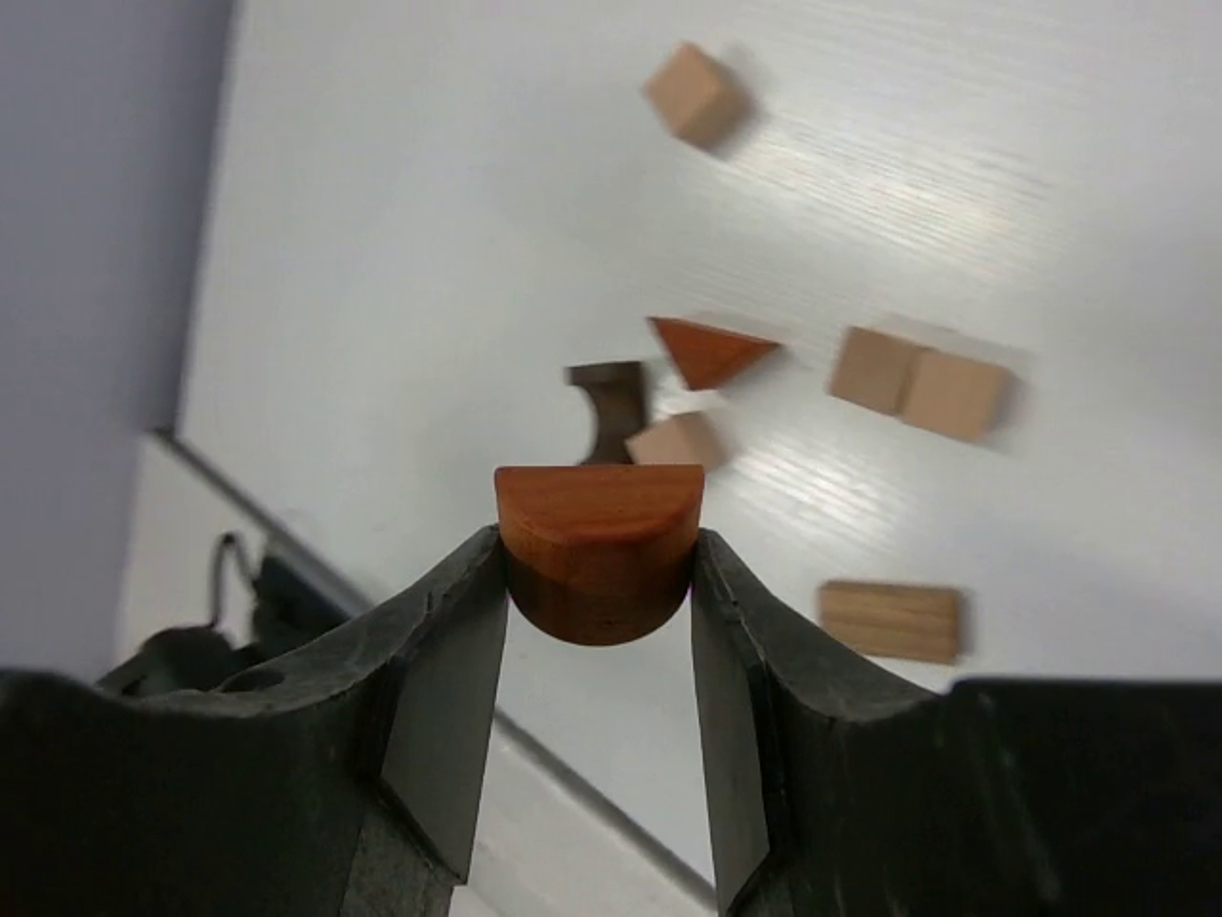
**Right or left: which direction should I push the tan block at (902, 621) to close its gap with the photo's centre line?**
left

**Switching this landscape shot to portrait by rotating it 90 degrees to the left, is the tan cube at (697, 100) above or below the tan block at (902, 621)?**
below

